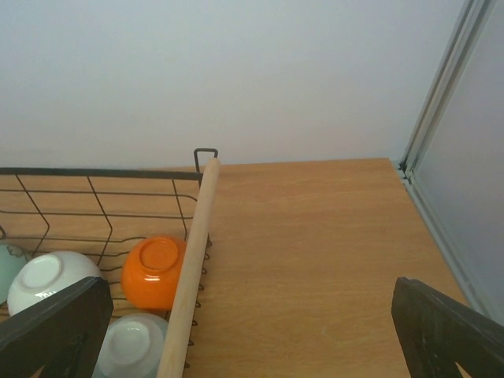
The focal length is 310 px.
**Question:** Suppose the orange bowl at pixel (x=153, y=265) gets bumped leftward in the photo. Does that move it toward the centre?
1) yes 2) no
**Answer:** 2

**Question:** Of left or right, which half of the picture contains the part of the white bowl at pixel (x=51, y=272)?
1) right 2) left
**Answer:** 2

